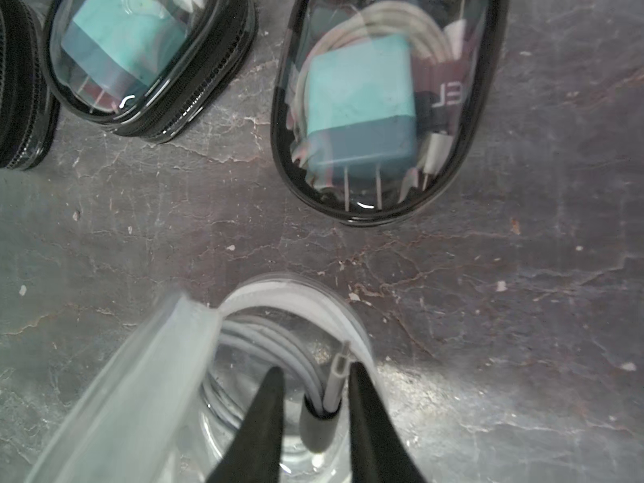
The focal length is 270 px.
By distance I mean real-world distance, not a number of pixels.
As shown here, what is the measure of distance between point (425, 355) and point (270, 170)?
0.379ft

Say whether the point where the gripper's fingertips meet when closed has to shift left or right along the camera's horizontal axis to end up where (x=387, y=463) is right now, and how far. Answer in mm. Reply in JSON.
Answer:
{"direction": "right", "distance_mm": 17}

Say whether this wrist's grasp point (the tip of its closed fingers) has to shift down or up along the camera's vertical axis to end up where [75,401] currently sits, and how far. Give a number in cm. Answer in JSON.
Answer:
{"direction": "down", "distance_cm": 5.5}

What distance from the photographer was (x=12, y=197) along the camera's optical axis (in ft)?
0.616

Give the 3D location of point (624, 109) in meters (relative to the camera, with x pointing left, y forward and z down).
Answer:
(-0.119, 0.110, -0.049)

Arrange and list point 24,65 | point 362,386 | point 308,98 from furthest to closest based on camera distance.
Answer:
1. point 24,65
2. point 308,98
3. point 362,386

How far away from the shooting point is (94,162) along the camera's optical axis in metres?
0.169

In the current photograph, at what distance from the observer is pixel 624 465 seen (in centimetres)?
11.6

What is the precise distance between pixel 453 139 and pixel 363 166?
30 mm

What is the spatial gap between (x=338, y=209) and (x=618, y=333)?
0.123 meters

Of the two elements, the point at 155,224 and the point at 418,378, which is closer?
the point at 418,378

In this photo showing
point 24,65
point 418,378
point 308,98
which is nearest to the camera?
point 308,98

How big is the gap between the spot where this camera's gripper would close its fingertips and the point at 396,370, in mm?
55

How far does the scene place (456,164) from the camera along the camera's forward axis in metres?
0.089

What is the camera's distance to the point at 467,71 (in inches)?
3.67

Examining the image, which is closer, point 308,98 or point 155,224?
point 308,98

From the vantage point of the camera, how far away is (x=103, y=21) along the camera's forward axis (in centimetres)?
11.9

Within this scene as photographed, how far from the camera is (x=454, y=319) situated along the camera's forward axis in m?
0.127

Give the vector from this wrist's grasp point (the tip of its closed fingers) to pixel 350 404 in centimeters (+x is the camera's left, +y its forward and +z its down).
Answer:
(-1.1, -1.2, -0.2)

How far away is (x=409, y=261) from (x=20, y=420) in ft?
0.975

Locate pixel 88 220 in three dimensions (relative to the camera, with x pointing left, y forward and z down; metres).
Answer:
(0.155, 0.173, -0.013)

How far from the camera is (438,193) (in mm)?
90

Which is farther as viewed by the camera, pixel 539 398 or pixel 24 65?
pixel 24 65

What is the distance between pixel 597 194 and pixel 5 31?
0.309m

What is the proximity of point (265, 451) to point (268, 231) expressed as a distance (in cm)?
9.7

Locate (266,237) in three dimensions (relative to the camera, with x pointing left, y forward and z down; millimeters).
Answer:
(30, 145, -2)

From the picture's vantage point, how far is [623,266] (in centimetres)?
11.3
